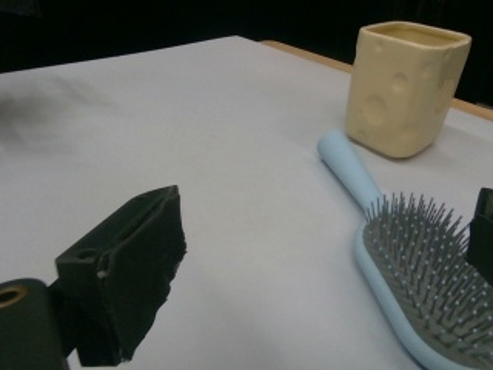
Does the cup at 407,87 measure under 240 mm across?
A: No
B: Yes
=> B
Does sliding the cup at 407,87 across to the bristles at 433,281 bring it closer to the camera or take it farther from the camera?
A: closer
B: farther
=> A
The bristles at 433,281 won't move. To reach it, does the cup at 407,87 go up or down in the image?
A: up
B: down
=> B
